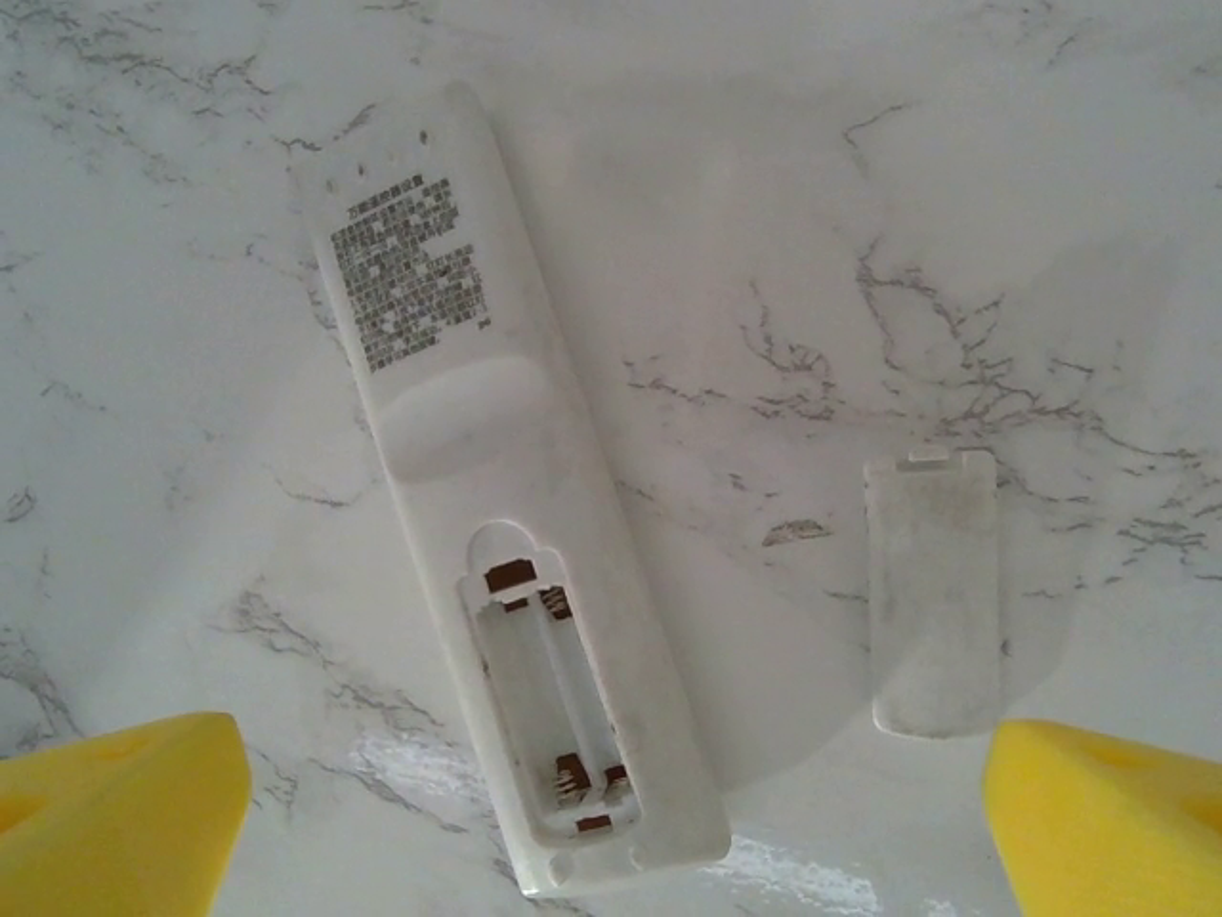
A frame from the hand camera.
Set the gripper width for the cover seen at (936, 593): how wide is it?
2.5 centimetres.
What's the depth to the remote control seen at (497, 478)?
16.3 centimetres.
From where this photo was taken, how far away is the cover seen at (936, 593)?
15.2 centimetres.
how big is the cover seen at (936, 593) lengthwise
6.0 centimetres.
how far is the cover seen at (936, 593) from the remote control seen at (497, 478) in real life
9.4 centimetres.
